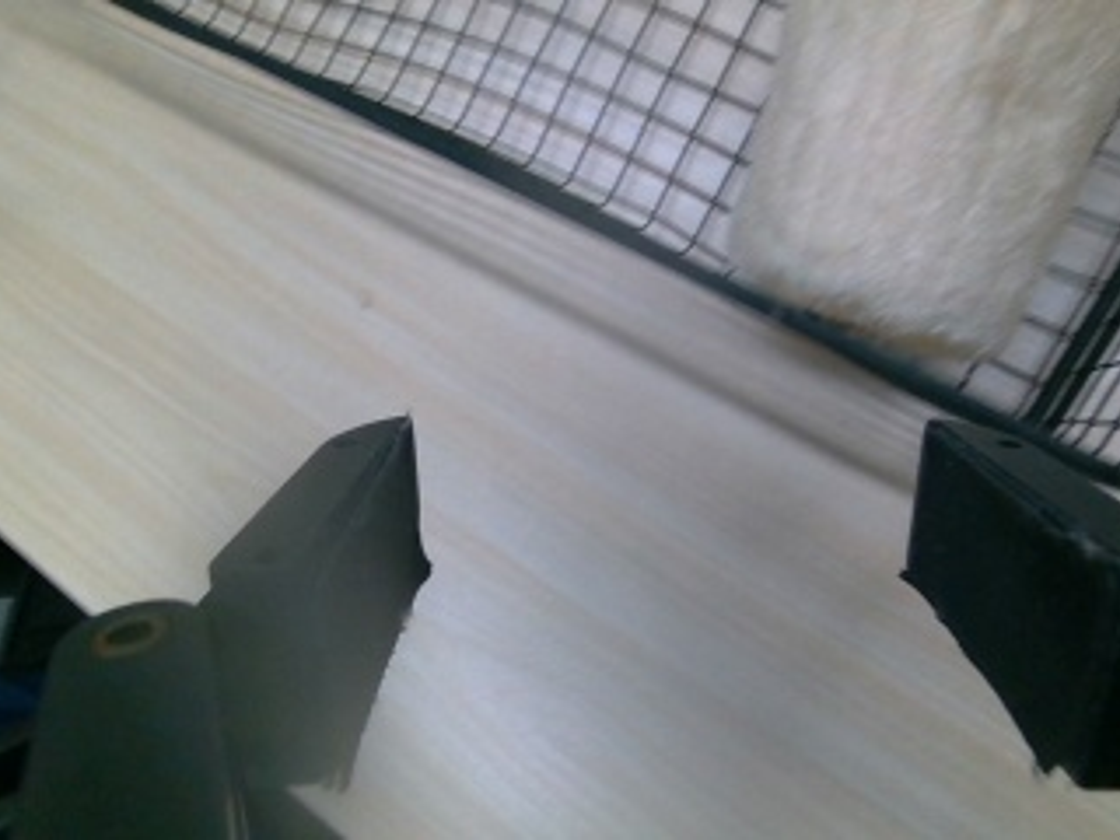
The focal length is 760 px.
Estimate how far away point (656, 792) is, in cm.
21.0
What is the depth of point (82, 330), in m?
0.275
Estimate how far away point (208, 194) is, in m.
0.256
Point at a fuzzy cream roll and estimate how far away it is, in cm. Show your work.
Position in the image: (939, 106)
Edges: (769, 107), (1077, 188)
Apparent span = sqrt((1077 - 769)^2 + (188 - 107)^2) = 318 px
True span ≈ 5.7 cm
Depth = focal length * true span / apparent span = 760 * 5.7 / 318 = 13.6 cm
